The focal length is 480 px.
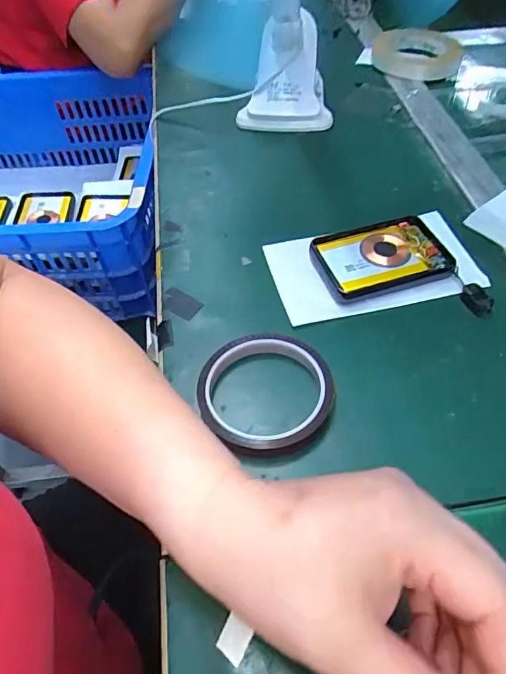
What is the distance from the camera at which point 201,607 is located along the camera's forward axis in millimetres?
257

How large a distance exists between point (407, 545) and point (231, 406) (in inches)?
7.60

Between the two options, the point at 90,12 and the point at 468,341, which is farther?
the point at 90,12

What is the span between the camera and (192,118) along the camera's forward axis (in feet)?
1.874

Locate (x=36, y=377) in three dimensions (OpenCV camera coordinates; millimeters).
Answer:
(-111, 21, 245)

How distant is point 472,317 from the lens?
37.7 cm

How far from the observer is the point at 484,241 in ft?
1.331

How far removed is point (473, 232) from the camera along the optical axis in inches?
15.97

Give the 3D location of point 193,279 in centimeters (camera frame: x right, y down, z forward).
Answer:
(-5.2, -5.0, 41.7)

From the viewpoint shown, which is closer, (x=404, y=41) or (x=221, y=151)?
(x=221, y=151)

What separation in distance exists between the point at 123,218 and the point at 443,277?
0.347 meters

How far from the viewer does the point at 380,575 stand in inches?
6.29

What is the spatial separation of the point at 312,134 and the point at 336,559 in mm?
504

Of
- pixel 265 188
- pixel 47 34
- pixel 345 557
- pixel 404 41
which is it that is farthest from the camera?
pixel 47 34

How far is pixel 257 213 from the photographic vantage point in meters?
0.466

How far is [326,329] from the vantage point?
14.79 inches

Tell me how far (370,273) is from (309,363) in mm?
107

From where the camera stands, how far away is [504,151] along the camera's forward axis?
1.639 feet

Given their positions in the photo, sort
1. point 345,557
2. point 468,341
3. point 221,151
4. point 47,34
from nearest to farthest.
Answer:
point 345,557, point 468,341, point 221,151, point 47,34

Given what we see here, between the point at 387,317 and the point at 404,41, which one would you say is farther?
the point at 404,41

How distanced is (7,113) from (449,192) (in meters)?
0.767

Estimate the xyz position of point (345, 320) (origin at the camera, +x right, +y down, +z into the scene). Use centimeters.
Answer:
(7.3, -1.3, 37.9)

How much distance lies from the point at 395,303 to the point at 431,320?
1.20 inches
